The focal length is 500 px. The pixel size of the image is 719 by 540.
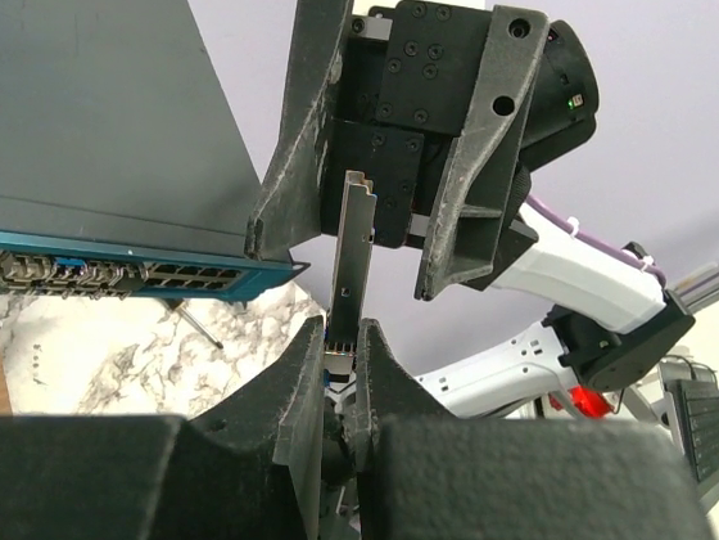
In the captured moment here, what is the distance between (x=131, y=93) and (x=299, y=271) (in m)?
0.145

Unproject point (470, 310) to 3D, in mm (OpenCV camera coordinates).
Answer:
(187, 68, 847)

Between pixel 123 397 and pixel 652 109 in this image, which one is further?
pixel 652 109

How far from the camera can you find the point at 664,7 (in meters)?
0.567

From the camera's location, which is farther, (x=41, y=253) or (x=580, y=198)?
(x=580, y=198)

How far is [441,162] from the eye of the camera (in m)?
0.209

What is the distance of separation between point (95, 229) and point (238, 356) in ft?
1.493

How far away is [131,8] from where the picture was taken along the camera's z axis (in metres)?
0.331

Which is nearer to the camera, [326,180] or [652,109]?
[326,180]

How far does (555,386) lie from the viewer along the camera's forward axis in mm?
494

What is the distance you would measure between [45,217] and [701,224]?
77.4cm

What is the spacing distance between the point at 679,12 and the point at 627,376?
16.68 inches

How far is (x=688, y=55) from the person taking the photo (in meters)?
0.588

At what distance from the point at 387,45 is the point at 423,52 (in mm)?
16

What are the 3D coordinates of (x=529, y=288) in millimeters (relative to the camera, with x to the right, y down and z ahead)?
(135, 15, 396)

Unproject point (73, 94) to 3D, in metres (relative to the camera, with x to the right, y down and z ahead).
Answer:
(-0.142, -0.087, 0.249)

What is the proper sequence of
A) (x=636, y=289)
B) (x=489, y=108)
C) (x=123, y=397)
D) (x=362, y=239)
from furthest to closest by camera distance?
1. (x=123, y=397)
2. (x=636, y=289)
3. (x=489, y=108)
4. (x=362, y=239)

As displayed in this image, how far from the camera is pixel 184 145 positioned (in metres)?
0.298

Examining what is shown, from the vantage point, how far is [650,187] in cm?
67.5

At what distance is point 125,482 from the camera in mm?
32

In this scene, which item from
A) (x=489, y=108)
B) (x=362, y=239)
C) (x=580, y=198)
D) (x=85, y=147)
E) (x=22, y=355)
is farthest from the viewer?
(x=580, y=198)

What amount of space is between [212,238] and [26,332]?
0.320 m

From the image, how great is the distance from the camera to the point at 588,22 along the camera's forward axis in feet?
1.939
